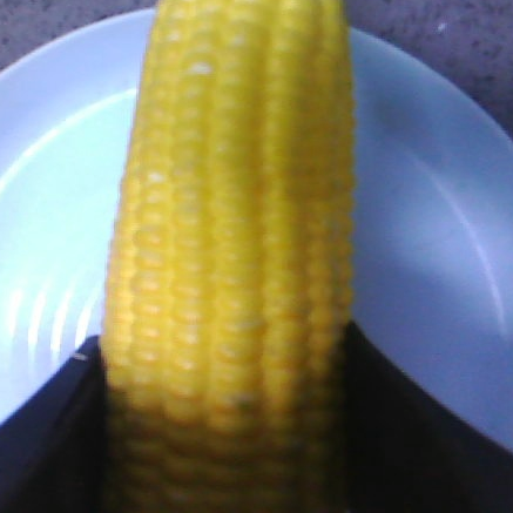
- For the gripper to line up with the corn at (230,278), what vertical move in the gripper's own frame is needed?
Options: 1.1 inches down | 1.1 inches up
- 1.1 inches up
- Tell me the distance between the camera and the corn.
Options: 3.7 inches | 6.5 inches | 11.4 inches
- 3.7 inches
